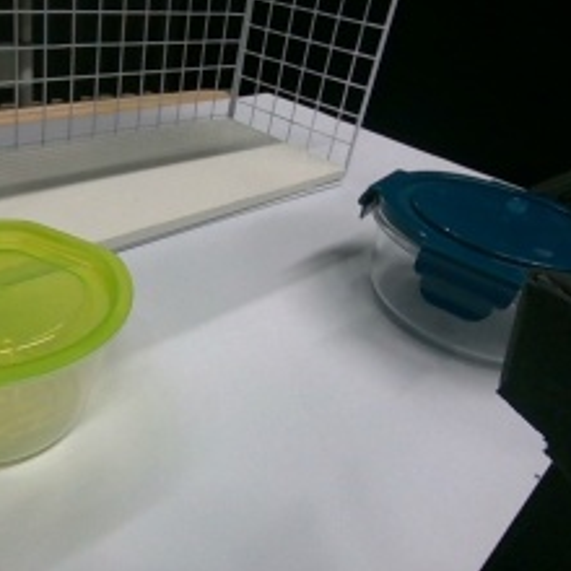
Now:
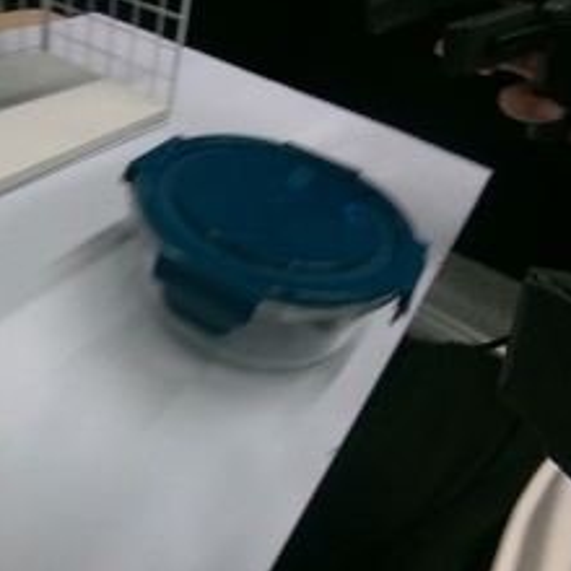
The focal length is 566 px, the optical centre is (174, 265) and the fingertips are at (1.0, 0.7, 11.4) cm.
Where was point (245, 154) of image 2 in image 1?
[462, 186]
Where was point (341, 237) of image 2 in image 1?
out of view
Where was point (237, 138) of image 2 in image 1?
[451, 175]
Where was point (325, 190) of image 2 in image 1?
[543, 216]
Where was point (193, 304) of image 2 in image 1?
[447, 294]
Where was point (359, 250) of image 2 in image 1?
out of view
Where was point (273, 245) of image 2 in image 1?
[514, 250]
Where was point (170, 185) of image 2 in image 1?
[408, 202]
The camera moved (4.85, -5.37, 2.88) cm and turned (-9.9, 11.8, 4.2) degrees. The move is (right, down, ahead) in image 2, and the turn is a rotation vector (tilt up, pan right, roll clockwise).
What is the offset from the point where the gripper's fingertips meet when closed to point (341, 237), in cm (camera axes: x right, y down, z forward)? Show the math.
Same point in image 1: out of view, so can't triangulate
Depth by eye: about 27.3 cm
Right of the camera = (x - centre x) * depth / focal length = (341 - 174) * 27.3 / 566 = 8.1 cm
Down from the camera = (y - centre y) * depth / focal length = (237 - 265) * 27.3 / 566 = -1.4 cm
Offset = (right, down, depth) - fingertips = (8.1, -1.4, 27.3) - (1.0, 0.7, 11.4) = (7.1, -2.1, 15.9) cm
Between the fingers? no
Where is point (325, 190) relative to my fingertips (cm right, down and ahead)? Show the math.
Same point in image 1: (543, 216)
Lens distortion: small
Without the rotation = (543, 216) rotated by (9.9, -11.8, -4.2) degrees = (396, 104)
Parallax in y = 104 - 190 = -86 px
Pixels from centre = 104 - 265 = -161 px
Depth = (focal length * move down - pixels from centre * move ahead) / parallax = (566 * (-5.37) - (-161) * 2.88) / (-86) = (-3039.42 - (-463.68)) / (-86) = -2575.74 / (-86) = 30.0 cm
Right of the camera = (x - centre x) * depth / focal length = (325 - 174) * 30.0 / 566 = 8.0 cm
Down from the camera = (y - centre y) * depth / focal length = (190 - 265) * 30.0 / 566 = -4.0 cm
Offset = (right, down, depth) - fingertips = (8.0, -4.0, 30.0) - (1.0, 0.7, 11.4) = (7.0, -4.7, 18.6) cm
Between the fingers? no
